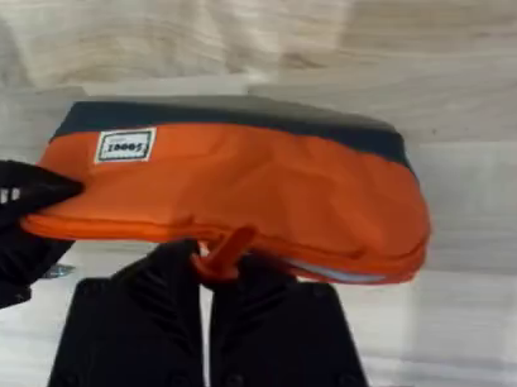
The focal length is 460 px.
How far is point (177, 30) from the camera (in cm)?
26.2
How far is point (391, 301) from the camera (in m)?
0.327
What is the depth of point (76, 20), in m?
0.273
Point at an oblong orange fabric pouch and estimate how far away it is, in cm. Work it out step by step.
Location: (279, 170)
Edge pixels: (46, 151), (427, 210)
Size in the image = √((427 − 46)² + (210 − 151)²) = 386 px
Physical size ≈ 20.6 cm
Distance = focal length × physical size ÷ size in the image = 460 × 20.6 ÷ 386 = 24.5 cm
